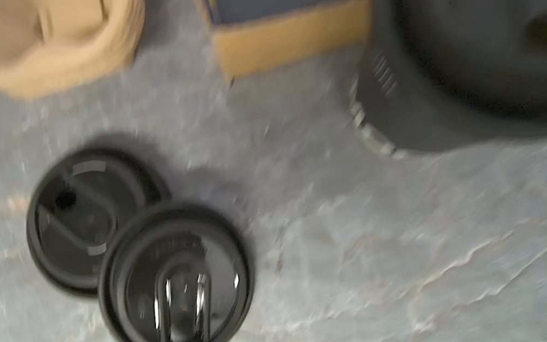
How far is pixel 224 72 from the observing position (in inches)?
9.22

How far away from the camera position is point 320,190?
23.3 centimetres

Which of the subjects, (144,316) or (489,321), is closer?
(144,316)

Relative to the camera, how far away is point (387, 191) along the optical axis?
0.765ft

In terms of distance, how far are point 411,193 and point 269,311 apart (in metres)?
0.107

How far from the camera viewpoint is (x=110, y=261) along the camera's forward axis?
182mm

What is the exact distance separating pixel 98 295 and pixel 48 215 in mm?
56

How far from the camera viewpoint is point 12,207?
22.9cm

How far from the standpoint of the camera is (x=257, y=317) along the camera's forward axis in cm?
22.0

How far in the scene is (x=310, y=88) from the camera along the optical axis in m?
0.242

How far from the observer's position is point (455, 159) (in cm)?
23.7

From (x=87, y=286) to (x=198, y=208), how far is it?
0.077 meters

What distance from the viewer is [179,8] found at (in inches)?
9.87

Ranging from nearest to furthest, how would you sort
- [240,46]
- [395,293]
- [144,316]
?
[144,316], [240,46], [395,293]

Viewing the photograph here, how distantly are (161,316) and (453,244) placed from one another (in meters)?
0.171

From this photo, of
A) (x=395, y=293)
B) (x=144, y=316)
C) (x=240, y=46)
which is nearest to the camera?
(x=144, y=316)

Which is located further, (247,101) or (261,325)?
(247,101)

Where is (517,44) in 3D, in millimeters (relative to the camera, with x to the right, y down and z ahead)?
(67, -32, 118)

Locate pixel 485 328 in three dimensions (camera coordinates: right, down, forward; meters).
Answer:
(0.118, 0.084, 0.223)

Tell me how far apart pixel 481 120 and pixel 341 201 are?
11.2cm

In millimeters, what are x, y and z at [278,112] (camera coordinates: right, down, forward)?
(1, -34, 239)

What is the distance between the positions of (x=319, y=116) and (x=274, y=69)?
0.041 m

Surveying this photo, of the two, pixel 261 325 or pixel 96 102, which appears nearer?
pixel 261 325
